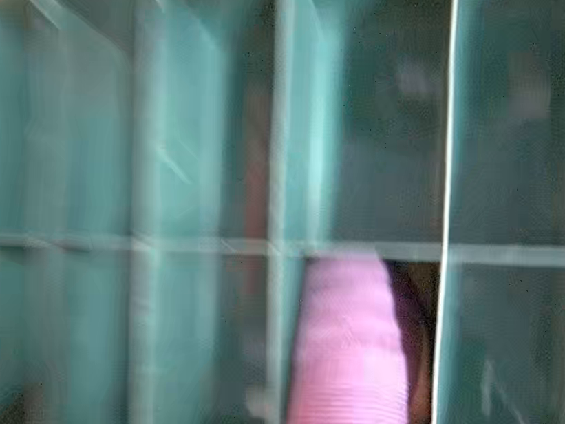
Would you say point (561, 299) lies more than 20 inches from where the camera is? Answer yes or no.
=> No
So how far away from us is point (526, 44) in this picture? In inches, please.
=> 9.3
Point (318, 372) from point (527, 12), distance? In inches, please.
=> 7.0
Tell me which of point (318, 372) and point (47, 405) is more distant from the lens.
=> point (47, 405)
